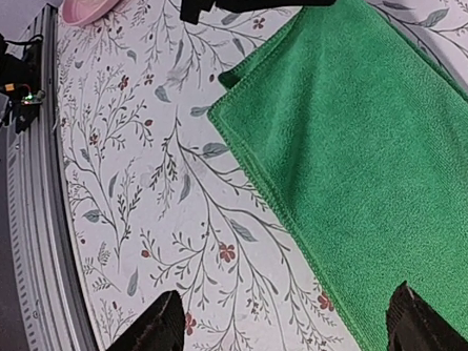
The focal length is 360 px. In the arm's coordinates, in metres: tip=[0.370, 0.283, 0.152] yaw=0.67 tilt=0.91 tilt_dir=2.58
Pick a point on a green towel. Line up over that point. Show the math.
Green towel: at (395, 185)
Where the gripper would land: (369, 281)
Gap right in the picture ≈ 0.022 m
Gap up in the picture ≈ 0.059 m
Picture right, in the arm's axes = (cos(yaw), sin(yaw)) = (cos(0.67), sin(0.67)) = (0.784, 0.621)
Picture up, in the arm's axes = (-sin(yaw), cos(yaw)) = (-0.621, 0.784)
Move = gap right × picture right + gap up × picture up = 0.022 × (0.784, 0.621) + 0.059 × (-0.621, 0.784) = (-0.019, 0.060) m
New position = tip + move = (0.370, 0.283) + (-0.019, 0.060) = (0.351, 0.343) m
Distance to move = √((-0.019)² + 0.060²) = 0.063 m
Lined up to begin with (within 0.02 m)? 0.063 ≥ 0.02, so no
